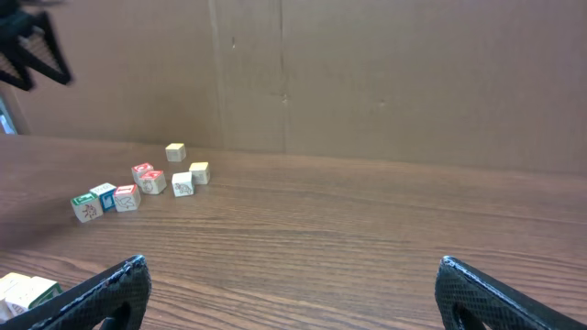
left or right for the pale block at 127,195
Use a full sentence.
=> The pale block at 127,195 lies to the gripper's left.
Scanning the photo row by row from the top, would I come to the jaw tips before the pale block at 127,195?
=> No.
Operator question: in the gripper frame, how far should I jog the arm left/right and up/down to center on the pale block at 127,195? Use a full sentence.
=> The alignment correction needed for the pale block at 127,195 in the gripper frame is 25 cm left and 16 cm down.
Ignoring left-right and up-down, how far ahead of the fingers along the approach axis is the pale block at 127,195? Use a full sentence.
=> The approach depth from the fingertips to the pale block at 127,195 is about 32 cm.
